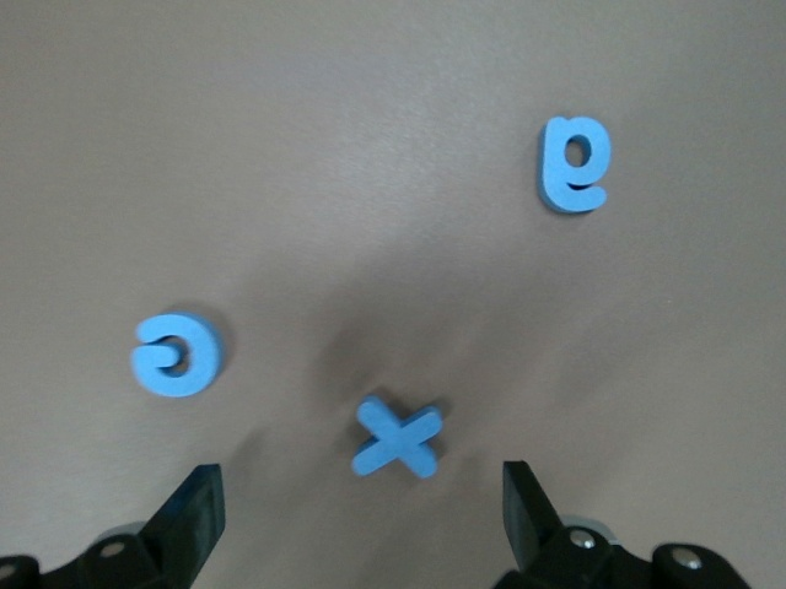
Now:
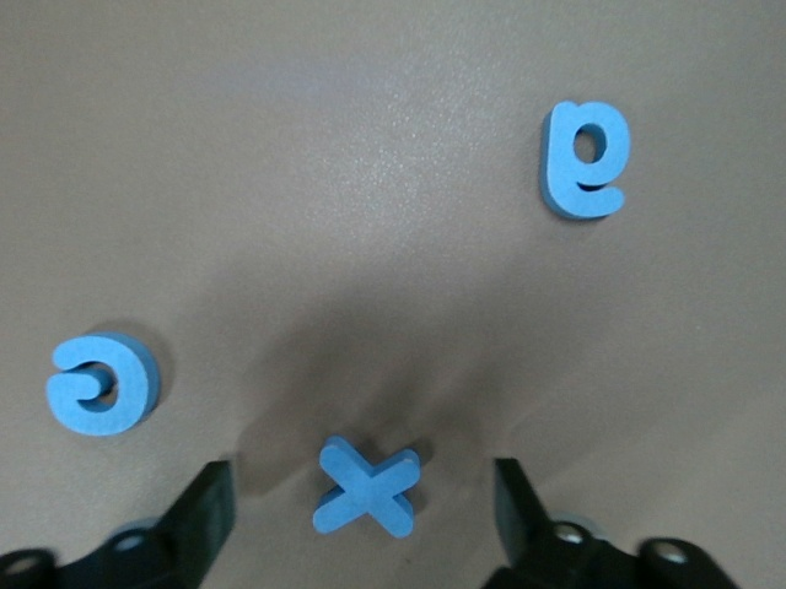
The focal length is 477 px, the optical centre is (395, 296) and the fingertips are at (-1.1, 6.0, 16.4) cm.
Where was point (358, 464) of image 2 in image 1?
[389, 418]
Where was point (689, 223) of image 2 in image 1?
[661, 215]
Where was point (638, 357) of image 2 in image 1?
[619, 327]
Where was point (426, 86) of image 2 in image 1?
[442, 103]
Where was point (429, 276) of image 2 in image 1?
[446, 262]
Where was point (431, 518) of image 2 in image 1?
[451, 461]
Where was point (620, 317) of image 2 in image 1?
[605, 293]
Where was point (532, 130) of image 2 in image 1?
[530, 140]
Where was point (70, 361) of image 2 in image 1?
[151, 335]
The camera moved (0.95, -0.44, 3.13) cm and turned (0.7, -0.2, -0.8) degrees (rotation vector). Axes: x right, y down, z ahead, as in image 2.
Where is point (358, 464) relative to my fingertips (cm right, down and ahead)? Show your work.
In image 1: (389, 418)
Lens distortion: small
Corrected for the turn = (389, 418) rotated by (-0.7, 0.2, 0.8) degrees = (389, 424)
Shift in y = 424 − 464 = -40 px
Pixels from centre = 424 − 296 = 128 px
Depth = (focal length × move down − pixels from centre × move ahead) / shift = (477 × (-0.44) − 128 × 3.13) / (-40) = (-209.88 − 400.64) / (-40) = -610.52 / (-40) = 15.3 cm
Right of the camera = (x − centre x) × depth / focal length = (358 − 395) × 15.3 / 477 = -1.2 cm
Down from the camera = (y − centre y) × depth / focal length = (464 − 296) × 15.3 / 477 = 5.4 cm
Offset = (right, down, depth) − fingertips = (-1.2, 5.4, 15.3) − (-1.1, 6.0, 16.4) = (-0.1, -0.6, -1.1) cm
Is that point where the fingertips would close? yes
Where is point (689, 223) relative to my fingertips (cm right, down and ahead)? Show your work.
In image 1: (661, 215)
Lens distortion: small
Corrected for the turn = (661, 215) rotated by (-0.7, 0.2, 0.8) degrees = (664, 225)
Shift in x = 664 − 689 = -25 px
Pixels from centre = 664 − 395 = 269 px
Depth = (focal length × move right − pixels from centre × move ahead) / shift = (477 × 0.95 − 269 × 3.13) / (-25) = (453.15 − 841.97) / (-25) = -388.82 / (-25) = 15.6 cm
Right of the camera = (x − centre x) × depth / focal length = (689 − 395) × 15.6 / 477 = 9.6 cm
Down from the camera = (y − centre y) × depth / focal length = (223 − 296) × 15.6 / 477 = -2.4 cm
Offset = (right, down, depth) − fingertips = (9.6, -2.4, 15.6) − (-1.1, 6.0, 16.4) = (10.7, -8.4, -0.8) cm
Is that point where the fingertips would close? no
